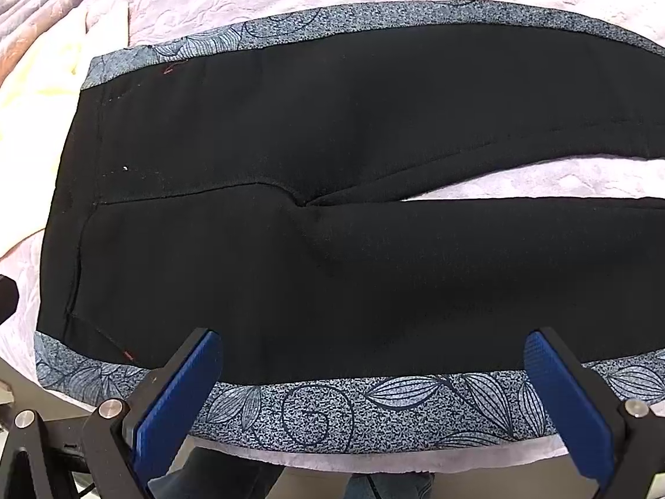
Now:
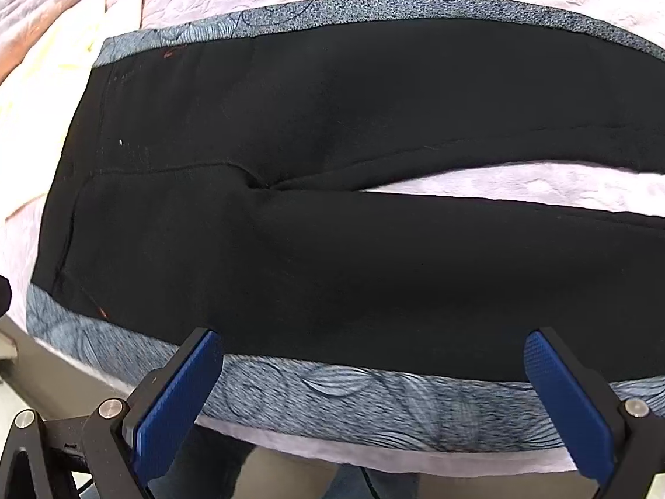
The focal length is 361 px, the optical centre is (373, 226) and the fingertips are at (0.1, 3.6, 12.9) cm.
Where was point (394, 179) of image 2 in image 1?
[435, 185]
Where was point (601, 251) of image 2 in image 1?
[630, 236]
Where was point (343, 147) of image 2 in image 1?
[377, 157]
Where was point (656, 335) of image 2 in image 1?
out of view
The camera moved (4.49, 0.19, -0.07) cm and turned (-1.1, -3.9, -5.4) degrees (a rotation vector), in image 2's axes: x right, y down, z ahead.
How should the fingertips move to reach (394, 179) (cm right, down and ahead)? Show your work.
Same point in image 1: (435, 185)
Lens distortion: small
Without the rotation = (435, 185) rotated by (1.1, 3.9, 5.4) degrees = (465, 185)
Parallax in x = 465 - 394 = 71 px
Pixels from centre = 465 - 373 = 92 px
Depth = (focal length · move right - pixels from centre · move ahead) / parallax = (361 · 4.49 - 92 · (-0.07)) / 71 = (1620.89 - (-6.44)) / 71 = 1627.33 / 71 = 22.9 cm
Right of the camera = (x - centre x) · depth / focal length = (394 - 373) · 22.9 / 361 = 1.3 cm
Down from the camera = (y - centre y) · depth / focal length = (179 - 226) · 22.9 / 361 = -3.0 cm
Offset = (right, down, depth) - fingertips = (1.3, -3.0, 22.9) - (0.1, 3.6, 12.9) = (1.2, -6.6, 10.0) cm
Would the fingertips close on that exact spot? no
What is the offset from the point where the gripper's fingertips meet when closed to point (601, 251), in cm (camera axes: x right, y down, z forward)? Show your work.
Same point in image 1: (630, 236)
Lens distortion: too large to triangulate
Depth ≈ 18.3 cm
Right of the camera ≈ 13.6 cm
Down from the camera ≈ 1.5 cm
Offset = (right, down, depth) - fingertips = (13.6, 1.5, 18.3) - (0.1, 3.6, 12.9) = (13.5, -2.1, 5.4) cm
Would the fingertips close on that exact spot? no
